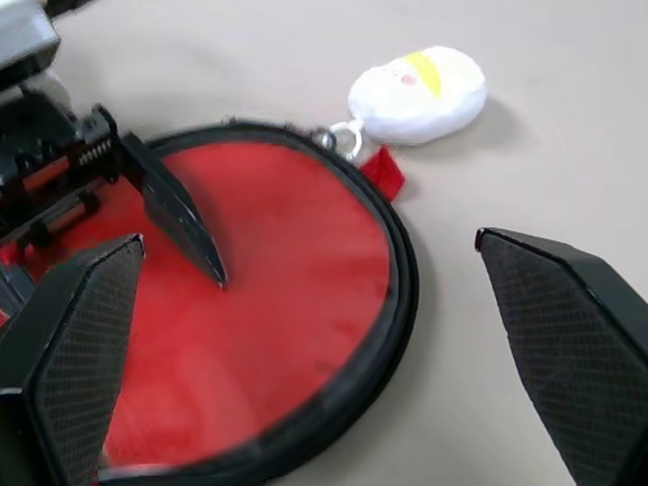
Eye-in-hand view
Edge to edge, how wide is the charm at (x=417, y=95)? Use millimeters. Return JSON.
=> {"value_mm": 45}
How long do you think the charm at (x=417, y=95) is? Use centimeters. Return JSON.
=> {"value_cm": 6.5}
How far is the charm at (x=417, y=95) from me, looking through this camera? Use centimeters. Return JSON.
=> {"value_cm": 25.7}
